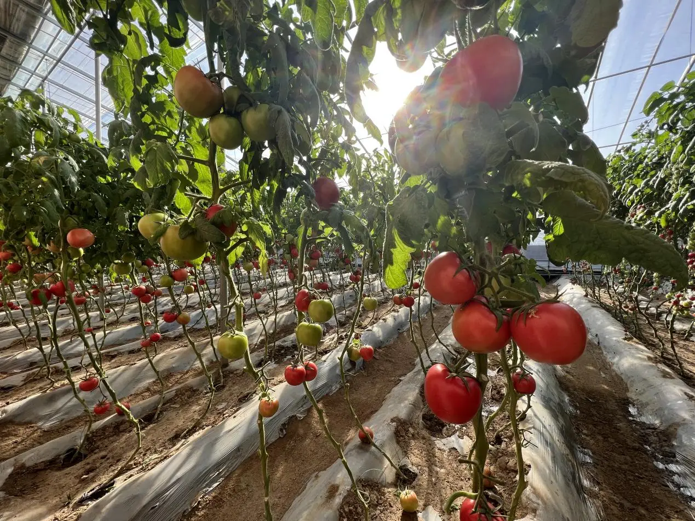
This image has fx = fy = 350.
Does the ripening tomato at pixel (483,74) stretch wider than 20 centimeters? (Y/N)
=> N
Can you measure the ripening tomato at pixel (483,74) to the tomato leaf at pixel (606,239)?
=> 17.2 centimeters
